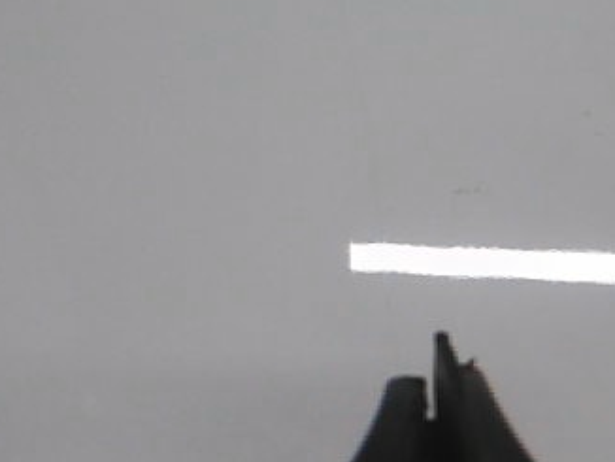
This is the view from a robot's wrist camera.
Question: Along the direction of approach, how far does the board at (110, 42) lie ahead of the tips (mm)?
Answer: Roughly 240 millimetres ahead of the tips.

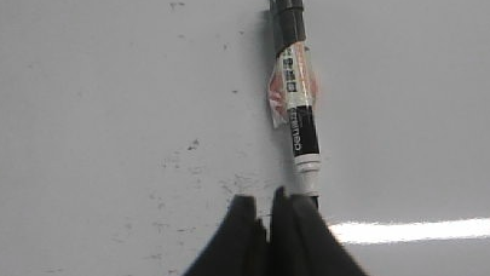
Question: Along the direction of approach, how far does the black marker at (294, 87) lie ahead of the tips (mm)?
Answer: Roughly 222 millimetres ahead of the tips.

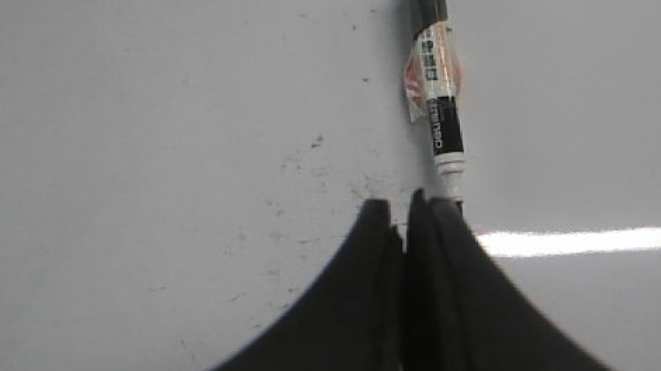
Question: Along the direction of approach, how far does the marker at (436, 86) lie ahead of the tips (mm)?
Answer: Roughly 218 millimetres ahead of the tips.

